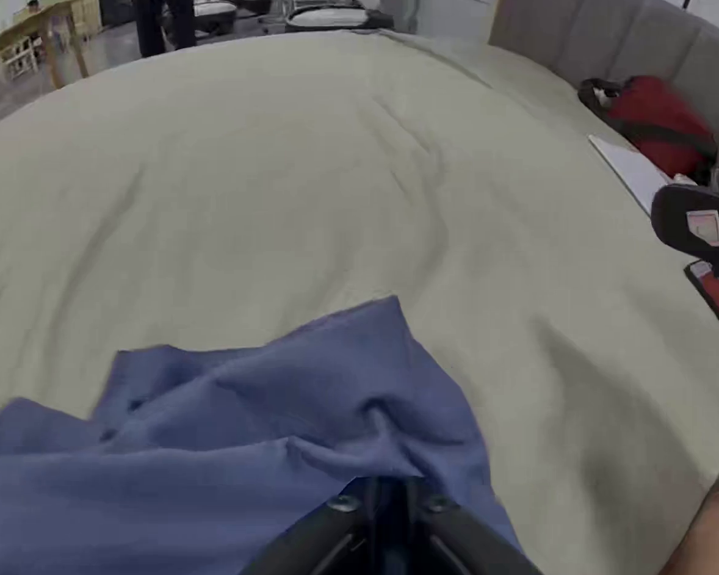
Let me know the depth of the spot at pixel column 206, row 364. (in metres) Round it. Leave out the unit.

0.16

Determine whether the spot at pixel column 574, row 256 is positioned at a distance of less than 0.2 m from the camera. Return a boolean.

false

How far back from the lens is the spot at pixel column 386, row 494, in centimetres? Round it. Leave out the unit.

10

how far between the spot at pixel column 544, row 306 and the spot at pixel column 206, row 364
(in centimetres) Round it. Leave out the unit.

22

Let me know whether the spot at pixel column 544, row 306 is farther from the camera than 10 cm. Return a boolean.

true

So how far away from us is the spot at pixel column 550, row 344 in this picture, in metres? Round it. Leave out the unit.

0.20

